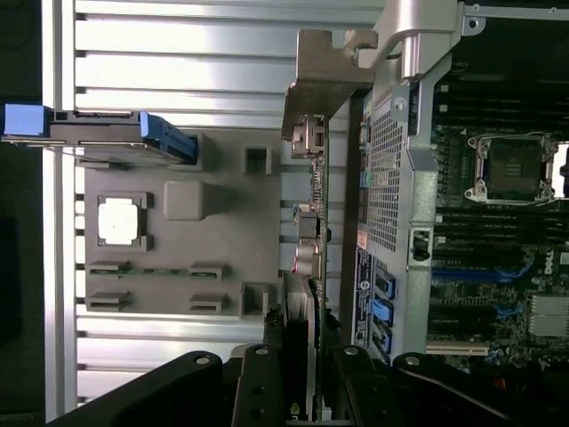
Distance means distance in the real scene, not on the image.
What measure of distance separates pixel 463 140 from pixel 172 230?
333 mm

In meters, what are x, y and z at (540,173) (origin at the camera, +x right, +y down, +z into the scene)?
(0.277, -0.047, 0.373)

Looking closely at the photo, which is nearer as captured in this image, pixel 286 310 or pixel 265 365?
pixel 265 365

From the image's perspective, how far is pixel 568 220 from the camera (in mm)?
377

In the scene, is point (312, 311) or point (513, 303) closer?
point (312, 311)

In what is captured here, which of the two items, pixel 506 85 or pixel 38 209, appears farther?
pixel 38 209

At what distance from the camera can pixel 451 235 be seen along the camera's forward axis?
1.242ft

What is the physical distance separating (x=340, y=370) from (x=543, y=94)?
1.364 ft

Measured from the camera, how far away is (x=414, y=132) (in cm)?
24.2

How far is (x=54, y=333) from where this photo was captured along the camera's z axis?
0.40m

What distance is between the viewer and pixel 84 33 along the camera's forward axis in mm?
384

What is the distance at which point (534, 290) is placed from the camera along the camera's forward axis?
1.261ft

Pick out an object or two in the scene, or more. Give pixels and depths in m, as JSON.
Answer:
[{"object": "gpu", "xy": [317, 223], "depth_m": 0.145}]

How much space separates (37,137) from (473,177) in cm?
39.8

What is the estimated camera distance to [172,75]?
0.39 m

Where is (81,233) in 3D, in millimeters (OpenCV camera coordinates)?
(-232, 18, 399)

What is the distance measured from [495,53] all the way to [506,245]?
20.1 cm

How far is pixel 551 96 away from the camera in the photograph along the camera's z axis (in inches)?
14.50
